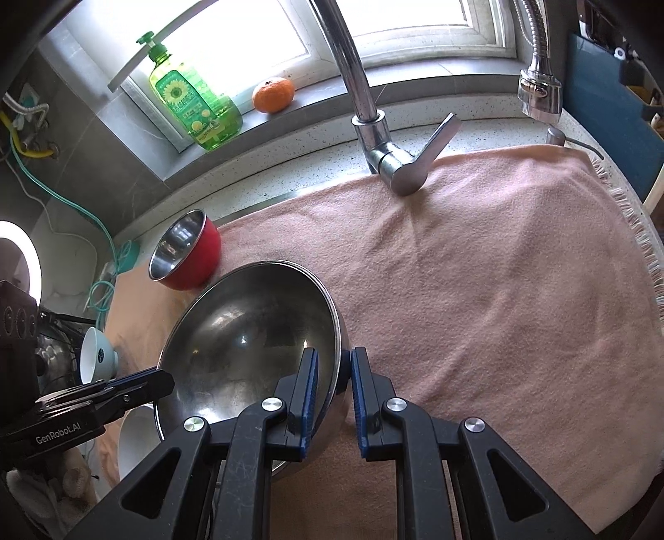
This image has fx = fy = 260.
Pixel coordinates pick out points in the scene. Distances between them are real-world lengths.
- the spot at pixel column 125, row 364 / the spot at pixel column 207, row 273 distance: 9 inches
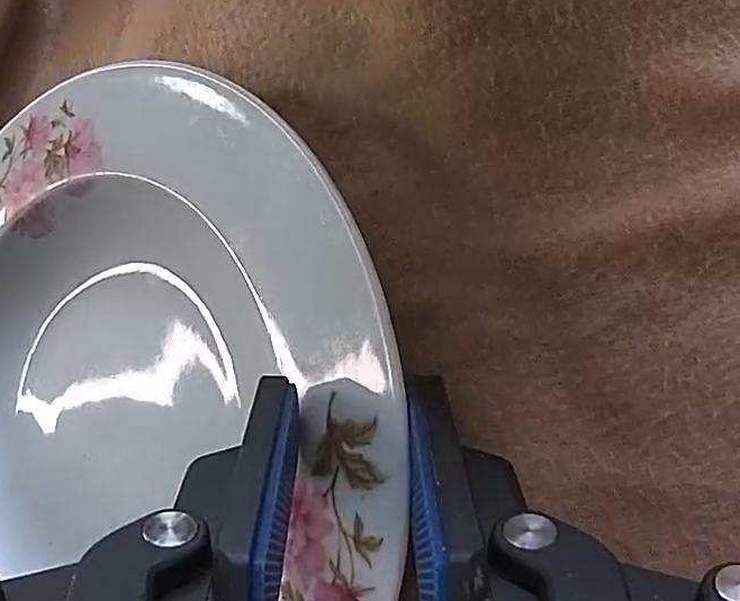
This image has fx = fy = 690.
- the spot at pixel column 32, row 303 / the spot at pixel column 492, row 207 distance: 6 inches
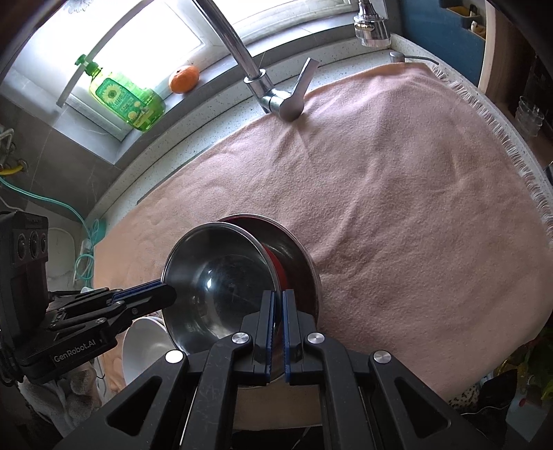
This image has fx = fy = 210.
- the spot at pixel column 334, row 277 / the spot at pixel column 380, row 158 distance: 6 inches
